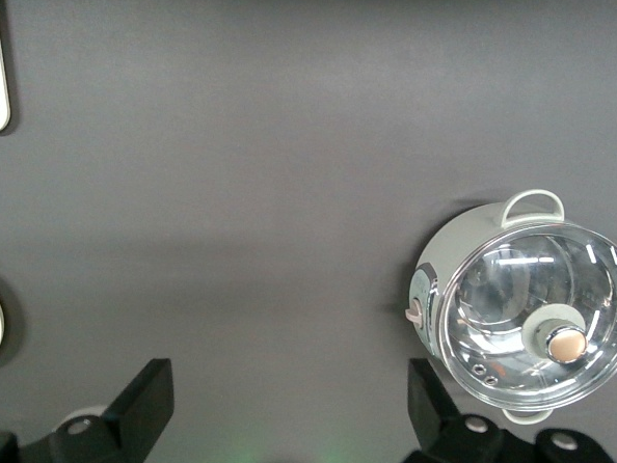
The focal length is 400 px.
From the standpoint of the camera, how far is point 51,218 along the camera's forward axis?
580mm

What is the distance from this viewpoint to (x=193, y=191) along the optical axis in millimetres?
568

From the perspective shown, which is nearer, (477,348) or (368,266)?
(477,348)

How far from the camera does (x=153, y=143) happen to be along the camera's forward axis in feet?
1.812

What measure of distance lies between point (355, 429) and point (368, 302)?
22.6 centimetres

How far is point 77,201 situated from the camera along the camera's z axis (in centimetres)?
57.3

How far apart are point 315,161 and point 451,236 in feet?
0.682

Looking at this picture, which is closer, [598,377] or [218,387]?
[598,377]

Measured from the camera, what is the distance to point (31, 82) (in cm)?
53.5

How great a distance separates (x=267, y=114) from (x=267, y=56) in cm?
7.4

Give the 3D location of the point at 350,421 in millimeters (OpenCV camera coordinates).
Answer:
(69, 313, 657)

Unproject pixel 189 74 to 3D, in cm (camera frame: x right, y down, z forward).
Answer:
(-15.8, -20.9, 53.0)

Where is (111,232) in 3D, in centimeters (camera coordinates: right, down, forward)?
(-28.7, 0.1, 58.3)

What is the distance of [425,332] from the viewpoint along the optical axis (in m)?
0.517

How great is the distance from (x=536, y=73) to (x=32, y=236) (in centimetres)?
74.1

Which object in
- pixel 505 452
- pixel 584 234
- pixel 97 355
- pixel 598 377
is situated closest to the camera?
pixel 505 452

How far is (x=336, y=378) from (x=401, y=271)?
203 millimetres

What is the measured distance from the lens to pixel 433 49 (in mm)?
519

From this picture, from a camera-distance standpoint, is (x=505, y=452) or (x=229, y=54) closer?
(x=505, y=452)

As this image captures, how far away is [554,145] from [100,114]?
622mm

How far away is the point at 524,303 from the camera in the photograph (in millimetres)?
509

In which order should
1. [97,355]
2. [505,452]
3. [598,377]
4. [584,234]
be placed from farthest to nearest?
[97,355]
[598,377]
[584,234]
[505,452]

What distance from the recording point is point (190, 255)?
1.937 feet
